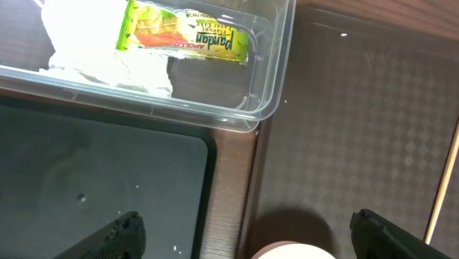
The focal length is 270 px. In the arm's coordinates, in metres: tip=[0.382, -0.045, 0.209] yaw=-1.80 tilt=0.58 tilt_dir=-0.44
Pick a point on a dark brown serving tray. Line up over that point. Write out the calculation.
Dark brown serving tray: at (356, 132)
Going straight down, the gripper lands at: (217, 179)
Offset right in the image ≈ 0.168 m
Offset up in the image ≈ 0.058 m
Image right, in the arm's axes = (cos(yaw), sin(yaw)) = (cos(-1.80), sin(-1.80)) = (-0.227, -0.974)
Image up, in the arm's axes = (-sin(yaw), cos(yaw)) = (0.974, -0.227)
Move = offset right × image right + offset up × image up = 0.168 × (-0.227, -0.974) + 0.058 × (0.974, -0.227) = (0.018, -0.177) m
Target = tip + move = (0.382, -0.045) + (0.018, -0.177) = (0.400, -0.222) m
Distance to move = √(0.018² + (-0.177)²) = 0.178 m
Lined up to begin with (within 0.02 m)? 0.178 ≥ 0.02, so no
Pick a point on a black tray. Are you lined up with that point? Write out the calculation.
Black tray: at (78, 165)
Going straight down, the gripper lands at: (217, 179)
Offset right in the image ≈ -0.151 m
Offset up in the image ≈ 0.014 m
Image right, in the arm's axes = (cos(yaw), sin(yaw)) = (cos(-1.80), sin(-1.80)) = (-0.227, -0.974)
Image up, in the arm's axes = (-sin(yaw), cos(yaw)) = (0.974, -0.227)
Move = offset right × image right + offset up × image up = -0.151 × (-0.227, -0.974) + 0.014 × (0.974, -0.227) = (0.048, 0.144) m
Target = tip + move = (0.382, -0.045) + (0.048, 0.144) = (0.430, 0.099) m
Distance to move = √(0.048² + 0.144²) = 0.152 m
Lined up (within 0.02 m)? 0.152 ≥ 0.02, so no
